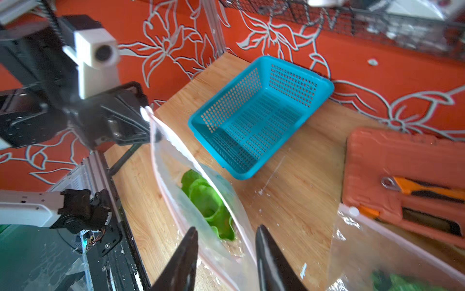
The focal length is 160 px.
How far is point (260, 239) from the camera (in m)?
0.085
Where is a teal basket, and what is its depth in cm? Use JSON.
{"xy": [247, 120], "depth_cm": 57.1}
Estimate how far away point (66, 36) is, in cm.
17.6
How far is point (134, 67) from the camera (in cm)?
64.4
